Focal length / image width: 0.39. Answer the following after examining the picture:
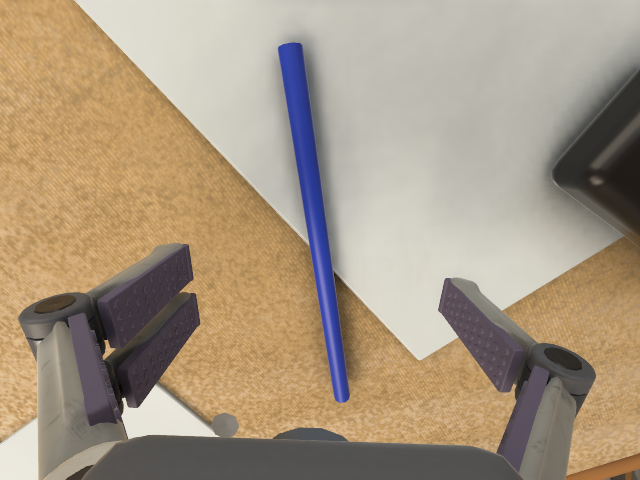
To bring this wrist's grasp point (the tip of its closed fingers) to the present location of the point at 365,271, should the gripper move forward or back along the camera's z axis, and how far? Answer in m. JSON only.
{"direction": "forward", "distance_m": 0.038}

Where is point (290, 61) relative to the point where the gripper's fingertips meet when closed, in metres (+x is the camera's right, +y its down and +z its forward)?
(-0.012, -0.105, -0.010)

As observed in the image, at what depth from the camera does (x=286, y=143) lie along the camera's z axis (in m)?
0.144

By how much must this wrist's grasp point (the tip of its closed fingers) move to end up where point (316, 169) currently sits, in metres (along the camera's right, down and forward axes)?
(-0.001, -0.061, 0.008)

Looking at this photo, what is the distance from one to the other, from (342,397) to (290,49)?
0.213m

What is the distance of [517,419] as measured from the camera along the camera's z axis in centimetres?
6.2

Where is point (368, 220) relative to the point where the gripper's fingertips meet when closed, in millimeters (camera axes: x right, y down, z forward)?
(30, -36, 27)

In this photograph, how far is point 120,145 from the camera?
150 mm

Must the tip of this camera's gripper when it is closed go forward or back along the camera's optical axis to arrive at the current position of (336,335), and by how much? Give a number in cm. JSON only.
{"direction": "forward", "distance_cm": 4.2}

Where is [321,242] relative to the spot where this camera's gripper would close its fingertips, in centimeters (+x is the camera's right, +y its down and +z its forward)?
(0.2, -2.3, 2.0)

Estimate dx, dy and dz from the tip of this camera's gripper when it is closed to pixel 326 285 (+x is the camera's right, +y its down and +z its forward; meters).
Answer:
(0.005, 0.003, 0.029)

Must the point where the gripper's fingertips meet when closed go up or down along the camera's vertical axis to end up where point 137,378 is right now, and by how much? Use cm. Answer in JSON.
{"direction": "down", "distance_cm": 2.3}

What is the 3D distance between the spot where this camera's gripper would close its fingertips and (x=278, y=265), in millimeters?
51

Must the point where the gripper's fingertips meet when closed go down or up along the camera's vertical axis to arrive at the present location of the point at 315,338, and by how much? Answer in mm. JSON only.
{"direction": "down", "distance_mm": 47}

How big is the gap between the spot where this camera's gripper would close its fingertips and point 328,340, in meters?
0.061

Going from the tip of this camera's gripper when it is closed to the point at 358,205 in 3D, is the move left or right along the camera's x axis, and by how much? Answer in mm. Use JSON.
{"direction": "right", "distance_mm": 23}

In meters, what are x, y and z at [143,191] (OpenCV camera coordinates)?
(-0.105, -0.029, 0.159)

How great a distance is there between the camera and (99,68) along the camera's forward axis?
0.450 ft
